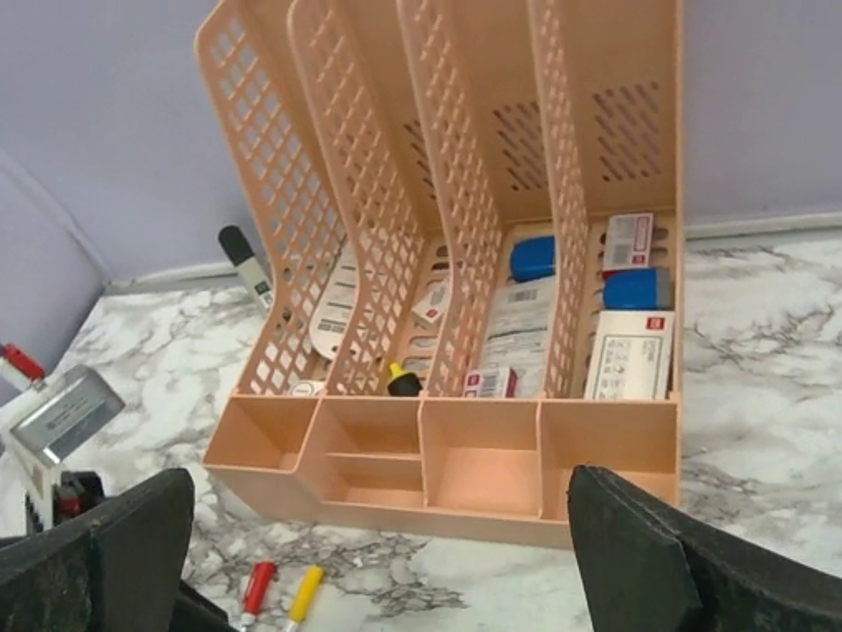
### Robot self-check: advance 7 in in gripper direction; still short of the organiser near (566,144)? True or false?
True

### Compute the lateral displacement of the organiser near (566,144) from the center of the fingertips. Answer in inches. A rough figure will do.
Right: 5 in

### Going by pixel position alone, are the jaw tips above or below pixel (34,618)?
Above

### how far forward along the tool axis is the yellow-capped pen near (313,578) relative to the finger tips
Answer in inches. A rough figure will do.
5 in

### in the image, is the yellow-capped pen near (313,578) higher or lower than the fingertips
Lower

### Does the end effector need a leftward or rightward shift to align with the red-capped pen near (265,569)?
Left

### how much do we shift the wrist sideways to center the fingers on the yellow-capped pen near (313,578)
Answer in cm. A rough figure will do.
Left: 6 cm

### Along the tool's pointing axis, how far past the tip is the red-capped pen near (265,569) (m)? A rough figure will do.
0.14 m

